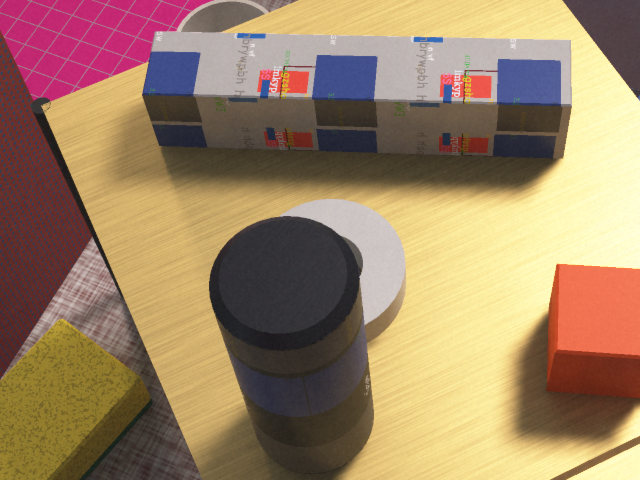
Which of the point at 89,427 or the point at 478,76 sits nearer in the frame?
the point at 478,76

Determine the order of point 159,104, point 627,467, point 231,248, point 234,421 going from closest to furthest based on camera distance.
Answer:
point 231,248, point 234,421, point 159,104, point 627,467

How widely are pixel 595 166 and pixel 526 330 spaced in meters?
0.096

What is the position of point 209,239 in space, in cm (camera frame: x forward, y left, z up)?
(59.0, 5.3, 0.0)

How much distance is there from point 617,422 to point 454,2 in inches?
9.75

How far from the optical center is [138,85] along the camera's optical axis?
64.1cm

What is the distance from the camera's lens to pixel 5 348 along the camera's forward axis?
1.503 metres

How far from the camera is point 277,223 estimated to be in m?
0.434

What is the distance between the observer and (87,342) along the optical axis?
75.9cm

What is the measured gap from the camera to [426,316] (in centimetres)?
56.0

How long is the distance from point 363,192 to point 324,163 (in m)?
0.026

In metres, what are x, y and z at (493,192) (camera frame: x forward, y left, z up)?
(0.590, -0.084, 0.023)

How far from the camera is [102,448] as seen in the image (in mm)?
750

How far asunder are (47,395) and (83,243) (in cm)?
87.0

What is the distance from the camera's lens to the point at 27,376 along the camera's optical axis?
0.751m

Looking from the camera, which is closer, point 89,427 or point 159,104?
point 159,104

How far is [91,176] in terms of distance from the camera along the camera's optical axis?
2.013 feet
